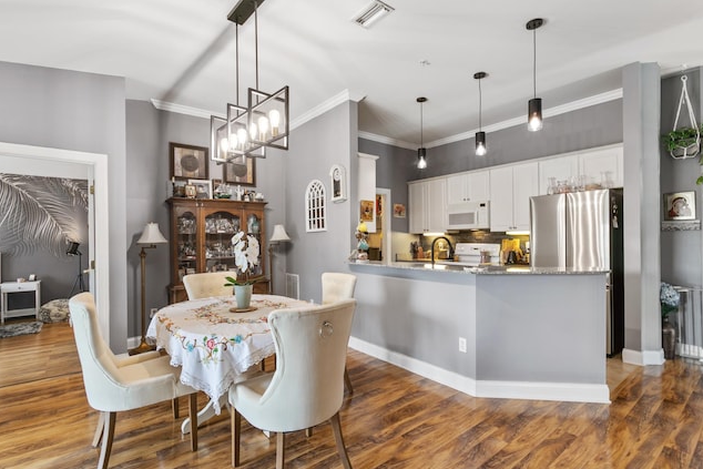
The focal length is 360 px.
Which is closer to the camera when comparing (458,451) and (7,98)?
(458,451)

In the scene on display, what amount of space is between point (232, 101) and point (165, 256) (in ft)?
6.94

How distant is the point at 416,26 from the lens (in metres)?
2.89

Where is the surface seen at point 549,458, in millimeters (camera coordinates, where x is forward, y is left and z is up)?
(2045, -1141, -1291)

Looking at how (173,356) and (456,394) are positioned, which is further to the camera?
(456,394)

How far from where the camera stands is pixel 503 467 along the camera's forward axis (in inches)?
77.7

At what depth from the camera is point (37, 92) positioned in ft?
11.0

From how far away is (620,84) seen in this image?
395 centimetres

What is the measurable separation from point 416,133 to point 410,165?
2.41 ft

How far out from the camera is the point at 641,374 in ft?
10.7

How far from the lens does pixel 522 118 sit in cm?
495

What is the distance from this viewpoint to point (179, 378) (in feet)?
6.77

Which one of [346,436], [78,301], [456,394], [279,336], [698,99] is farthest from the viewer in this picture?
[698,99]

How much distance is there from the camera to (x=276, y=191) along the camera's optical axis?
5354 millimetres

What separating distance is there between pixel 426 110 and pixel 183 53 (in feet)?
9.59

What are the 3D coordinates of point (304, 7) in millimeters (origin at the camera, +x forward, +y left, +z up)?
(2616, 346, 1671)

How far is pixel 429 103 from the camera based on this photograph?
14.8 feet

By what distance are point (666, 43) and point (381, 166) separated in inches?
142

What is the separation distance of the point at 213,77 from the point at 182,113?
3.90 ft

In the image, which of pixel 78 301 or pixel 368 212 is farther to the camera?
pixel 368 212

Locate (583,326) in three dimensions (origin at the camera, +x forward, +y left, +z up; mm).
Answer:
(2777, -1817, -719)

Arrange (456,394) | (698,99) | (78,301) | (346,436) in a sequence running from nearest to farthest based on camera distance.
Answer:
(78,301)
(346,436)
(456,394)
(698,99)

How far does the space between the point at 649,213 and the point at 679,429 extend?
2029 millimetres
